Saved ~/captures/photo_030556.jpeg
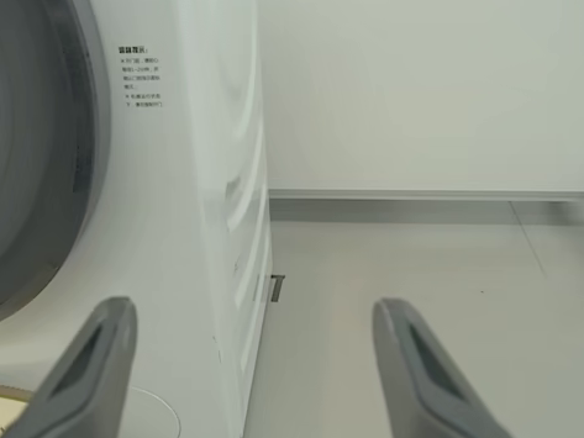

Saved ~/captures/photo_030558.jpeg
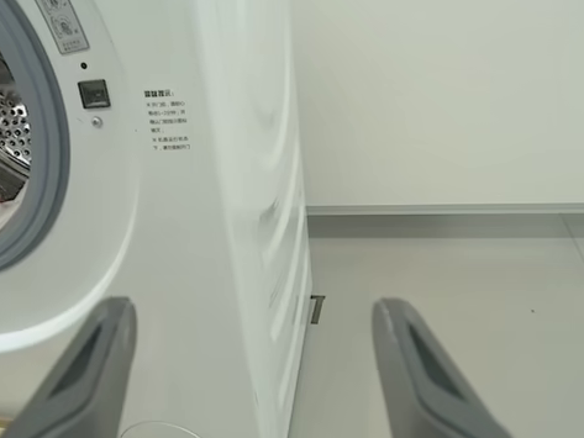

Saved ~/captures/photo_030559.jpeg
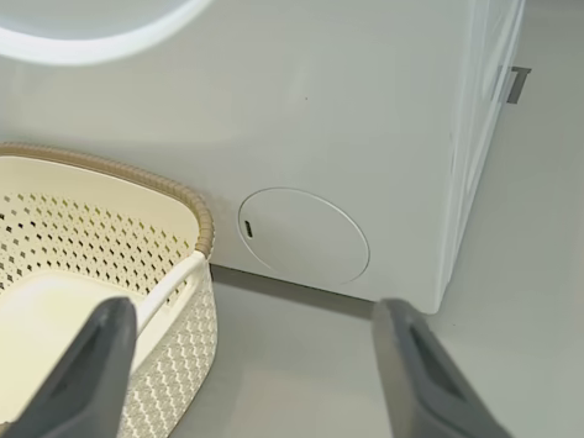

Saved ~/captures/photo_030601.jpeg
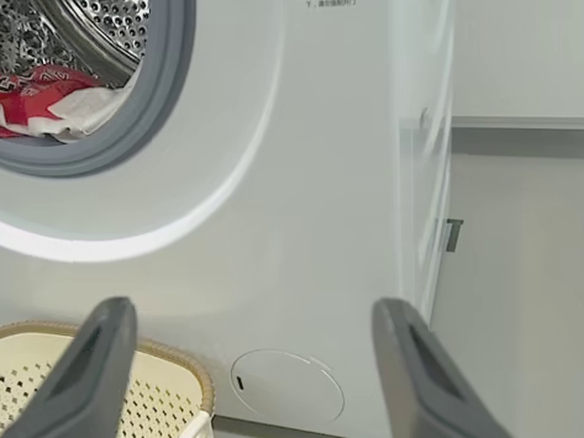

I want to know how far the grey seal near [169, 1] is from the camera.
Approx. 15.7 inches
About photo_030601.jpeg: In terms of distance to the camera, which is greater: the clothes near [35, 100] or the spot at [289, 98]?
The clothes near [35, 100]
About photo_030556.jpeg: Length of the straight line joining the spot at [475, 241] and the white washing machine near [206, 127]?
Approx. 28.7 inches
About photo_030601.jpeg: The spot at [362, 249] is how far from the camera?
Approx. 17.3 inches
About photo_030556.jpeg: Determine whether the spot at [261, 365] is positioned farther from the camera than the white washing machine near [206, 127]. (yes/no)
Yes
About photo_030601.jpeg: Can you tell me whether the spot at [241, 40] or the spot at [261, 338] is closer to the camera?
The spot at [241, 40]
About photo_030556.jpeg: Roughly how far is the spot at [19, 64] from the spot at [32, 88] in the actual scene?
Approx. 0.7 inches
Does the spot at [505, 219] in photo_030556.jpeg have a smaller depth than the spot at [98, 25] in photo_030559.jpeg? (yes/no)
No
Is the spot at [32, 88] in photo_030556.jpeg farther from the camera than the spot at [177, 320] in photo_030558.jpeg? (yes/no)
No
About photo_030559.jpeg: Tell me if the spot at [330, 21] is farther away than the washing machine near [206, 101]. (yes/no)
No
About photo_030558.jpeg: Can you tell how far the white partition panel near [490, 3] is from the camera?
Approx. 35.9 inches
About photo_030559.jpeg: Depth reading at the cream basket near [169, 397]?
Approx. 16.1 inches
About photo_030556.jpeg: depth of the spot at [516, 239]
Approx. 43.6 inches
